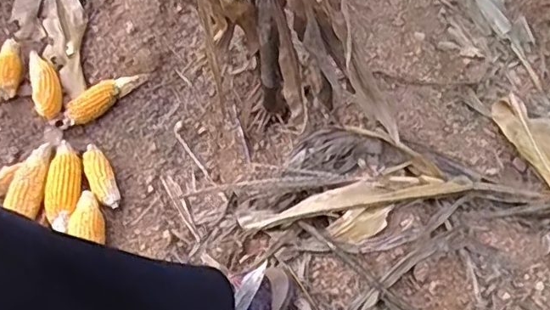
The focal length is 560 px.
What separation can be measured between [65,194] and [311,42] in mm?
431

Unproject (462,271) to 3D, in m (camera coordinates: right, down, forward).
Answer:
(0.247, 0.154, 0.753)

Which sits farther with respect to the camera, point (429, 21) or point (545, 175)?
point (429, 21)

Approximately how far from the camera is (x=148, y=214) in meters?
0.841

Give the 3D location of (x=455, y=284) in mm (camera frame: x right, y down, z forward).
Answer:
(234, 169, 741)

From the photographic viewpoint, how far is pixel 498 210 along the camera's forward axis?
32.42 inches

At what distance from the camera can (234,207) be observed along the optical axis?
810mm

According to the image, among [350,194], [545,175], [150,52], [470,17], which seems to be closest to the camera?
[350,194]

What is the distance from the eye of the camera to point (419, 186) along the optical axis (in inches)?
30.72

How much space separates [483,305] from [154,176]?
1.644 ft

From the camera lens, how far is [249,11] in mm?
742

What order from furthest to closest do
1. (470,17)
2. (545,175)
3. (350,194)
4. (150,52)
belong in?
1. (470,17)
2. (150,52)
3. (545,175)
4. (350,194)

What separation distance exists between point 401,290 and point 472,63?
48.8 cm

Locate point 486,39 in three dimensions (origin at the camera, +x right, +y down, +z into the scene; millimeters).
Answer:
(388, -212, 1044)

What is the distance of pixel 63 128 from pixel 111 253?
55.6 centimetres

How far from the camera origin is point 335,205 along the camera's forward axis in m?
0.744

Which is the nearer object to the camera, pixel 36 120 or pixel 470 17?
pixel 36 120

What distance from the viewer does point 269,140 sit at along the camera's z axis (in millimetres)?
862

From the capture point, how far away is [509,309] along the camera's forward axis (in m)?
0.728

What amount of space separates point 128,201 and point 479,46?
67.7cm

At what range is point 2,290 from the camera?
0.316 meters

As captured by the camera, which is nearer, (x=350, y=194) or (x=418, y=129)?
(x=350, y=194)

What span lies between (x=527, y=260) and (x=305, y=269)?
312 mm
